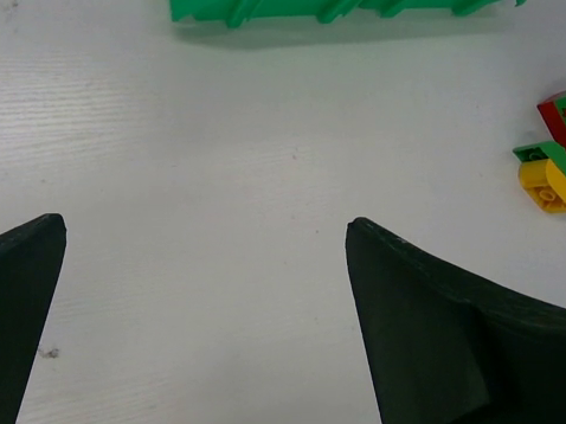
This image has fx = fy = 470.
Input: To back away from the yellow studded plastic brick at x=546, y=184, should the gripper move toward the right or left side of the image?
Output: Left.
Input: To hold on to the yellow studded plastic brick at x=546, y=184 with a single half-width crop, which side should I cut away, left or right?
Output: Left.
